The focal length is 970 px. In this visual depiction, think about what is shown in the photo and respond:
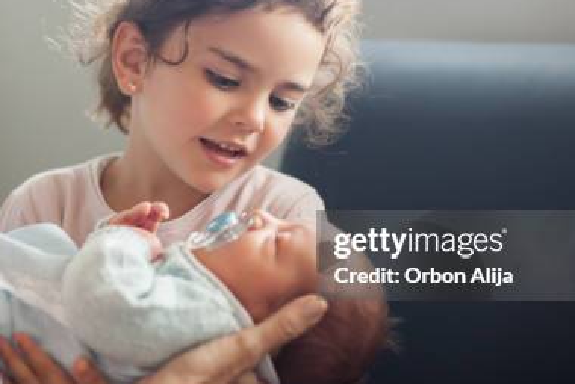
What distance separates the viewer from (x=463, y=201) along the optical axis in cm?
78

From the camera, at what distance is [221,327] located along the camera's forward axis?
0.70m

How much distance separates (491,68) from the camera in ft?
2.61

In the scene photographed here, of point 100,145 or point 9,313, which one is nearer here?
point 9,313

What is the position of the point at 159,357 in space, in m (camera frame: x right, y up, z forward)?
(-0.09, -0.12, 0.69)

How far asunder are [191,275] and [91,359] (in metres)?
0.10

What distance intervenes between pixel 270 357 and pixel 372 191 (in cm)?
17

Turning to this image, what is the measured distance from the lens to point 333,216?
79cm

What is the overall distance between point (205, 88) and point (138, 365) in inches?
8.7

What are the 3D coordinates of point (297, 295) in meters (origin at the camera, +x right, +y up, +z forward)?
(0.01, -0.08, 0.73)

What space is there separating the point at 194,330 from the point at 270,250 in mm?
86

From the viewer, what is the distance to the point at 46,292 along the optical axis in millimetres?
726

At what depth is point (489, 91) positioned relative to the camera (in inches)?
30.9

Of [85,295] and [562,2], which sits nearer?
[85,295]

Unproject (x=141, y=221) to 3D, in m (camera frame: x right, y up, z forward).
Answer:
(-0.12, -0.02, 0.77)

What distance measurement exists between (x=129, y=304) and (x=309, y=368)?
0.49ft

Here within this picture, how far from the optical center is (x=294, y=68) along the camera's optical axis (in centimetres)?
77

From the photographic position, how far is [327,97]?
0.80 m

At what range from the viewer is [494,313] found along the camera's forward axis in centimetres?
78

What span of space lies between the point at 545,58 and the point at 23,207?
46cm
